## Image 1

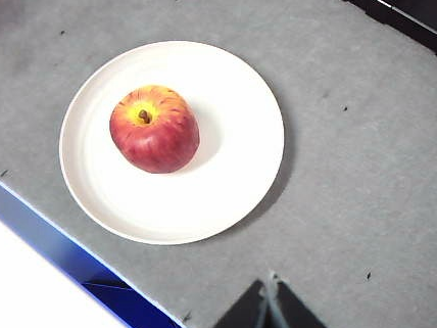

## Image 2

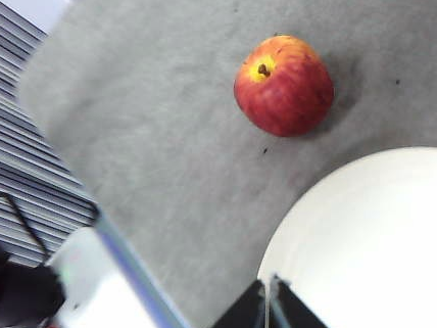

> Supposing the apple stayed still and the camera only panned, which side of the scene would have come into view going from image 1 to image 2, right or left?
left
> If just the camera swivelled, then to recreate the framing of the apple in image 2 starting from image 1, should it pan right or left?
left
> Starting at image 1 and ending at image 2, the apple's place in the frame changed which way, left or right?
right
